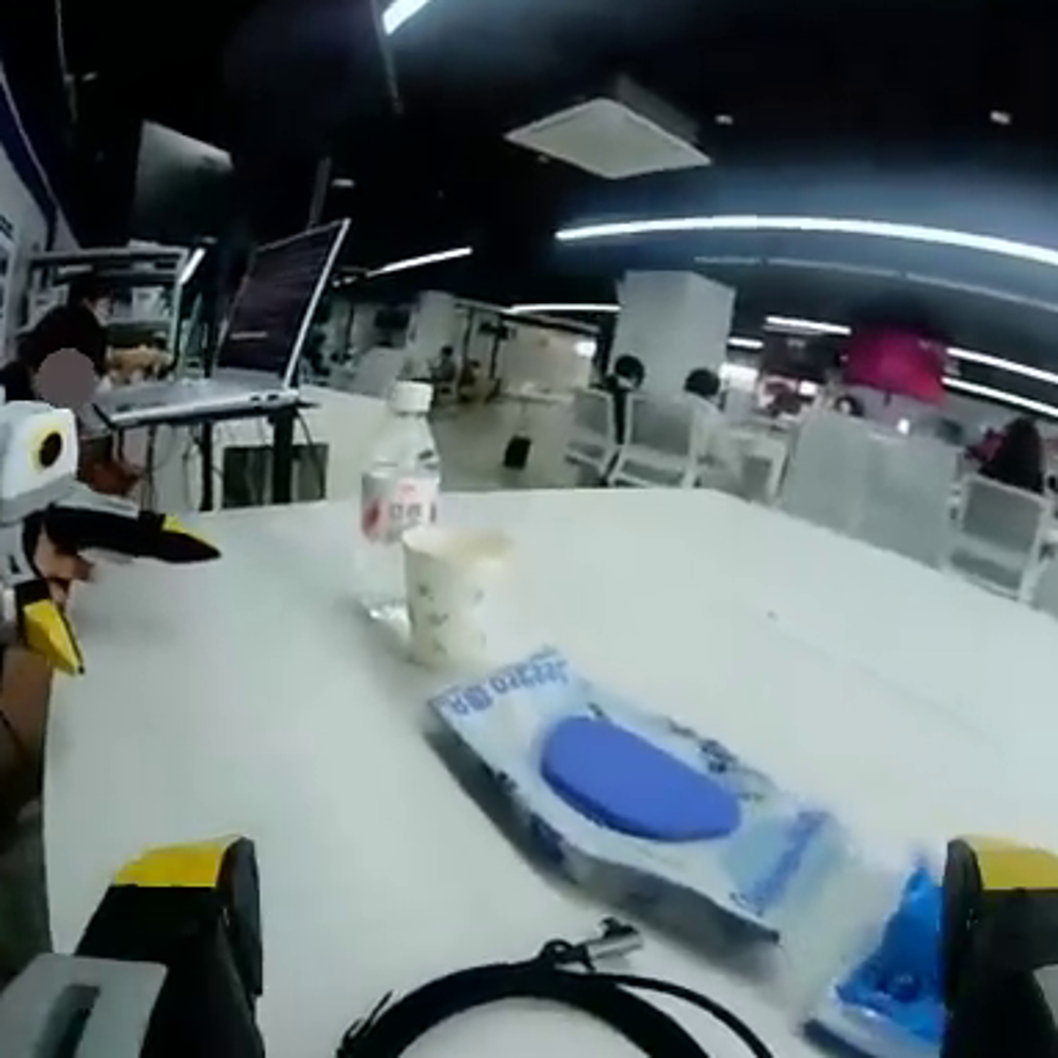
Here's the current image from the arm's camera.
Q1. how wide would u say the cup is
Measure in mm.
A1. 62 mm

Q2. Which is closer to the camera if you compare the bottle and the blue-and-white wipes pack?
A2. the blue-and-white wipes pack

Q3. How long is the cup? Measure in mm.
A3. 91 mm

